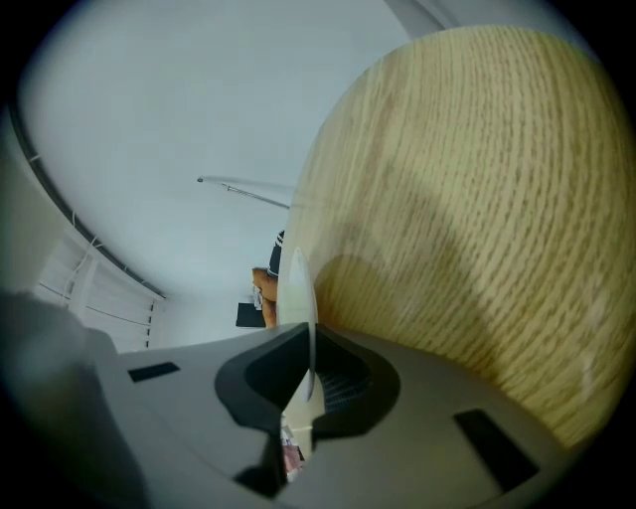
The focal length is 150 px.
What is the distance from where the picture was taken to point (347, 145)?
0.433ft

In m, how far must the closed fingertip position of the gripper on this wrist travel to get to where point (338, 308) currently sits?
0.027

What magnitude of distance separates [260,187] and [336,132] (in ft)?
2.139

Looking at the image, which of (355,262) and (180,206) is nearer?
(355,262)

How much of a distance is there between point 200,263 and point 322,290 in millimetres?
1681

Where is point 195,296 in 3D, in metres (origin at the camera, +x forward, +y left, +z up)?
(2.109, 2.105, -0.778)

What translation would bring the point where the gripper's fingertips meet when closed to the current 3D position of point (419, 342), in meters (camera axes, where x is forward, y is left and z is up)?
(-0.044, -0.061, 0.005)

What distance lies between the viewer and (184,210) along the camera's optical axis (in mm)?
731

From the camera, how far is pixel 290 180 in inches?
27.43

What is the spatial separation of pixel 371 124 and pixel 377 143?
0.026 metres

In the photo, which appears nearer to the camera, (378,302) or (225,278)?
(378,302)

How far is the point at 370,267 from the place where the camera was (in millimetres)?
89

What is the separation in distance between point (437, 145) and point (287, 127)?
628mm

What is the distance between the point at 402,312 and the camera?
0.063 m

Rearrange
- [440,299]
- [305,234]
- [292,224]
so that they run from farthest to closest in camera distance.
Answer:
[292,224]
[305,234]
[440,299]

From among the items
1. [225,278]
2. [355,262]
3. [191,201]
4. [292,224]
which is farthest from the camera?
[225,278]

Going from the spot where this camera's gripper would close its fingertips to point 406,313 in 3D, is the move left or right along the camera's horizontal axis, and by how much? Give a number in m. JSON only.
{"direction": "right", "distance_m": 0.048}

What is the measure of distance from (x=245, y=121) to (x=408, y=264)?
2.256 ft

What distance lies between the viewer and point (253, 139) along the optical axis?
1.627 feet

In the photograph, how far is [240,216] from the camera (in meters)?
0.864

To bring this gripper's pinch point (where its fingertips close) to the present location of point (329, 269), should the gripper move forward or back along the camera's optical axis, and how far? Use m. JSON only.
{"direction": "forward", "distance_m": 0.036}

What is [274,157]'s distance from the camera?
58.0 cm

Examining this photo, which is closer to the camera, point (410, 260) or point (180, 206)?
point (410, 260)

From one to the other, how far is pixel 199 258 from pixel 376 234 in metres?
1.644

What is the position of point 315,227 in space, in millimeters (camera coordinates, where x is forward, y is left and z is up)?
(194, 3, 32)

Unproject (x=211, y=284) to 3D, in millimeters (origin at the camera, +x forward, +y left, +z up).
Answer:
(1867, 1526, -477)

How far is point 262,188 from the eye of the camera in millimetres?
714
